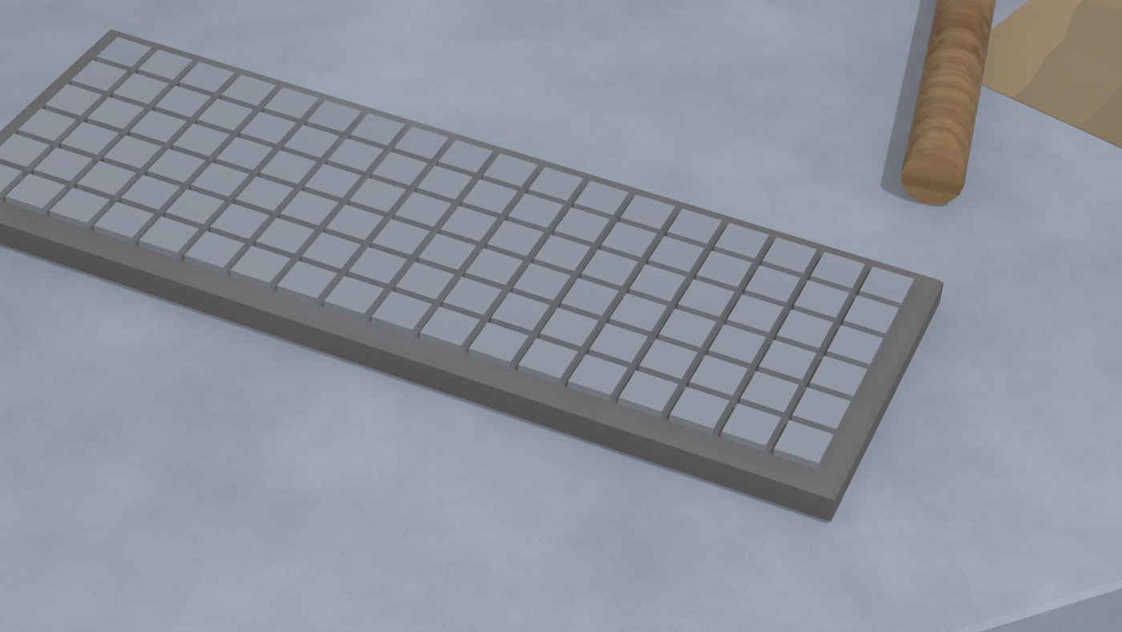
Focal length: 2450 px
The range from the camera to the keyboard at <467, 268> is 35 inches.
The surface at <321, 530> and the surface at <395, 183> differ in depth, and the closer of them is the surface at <321, 530>.
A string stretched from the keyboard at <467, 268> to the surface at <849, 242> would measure 6 inches.
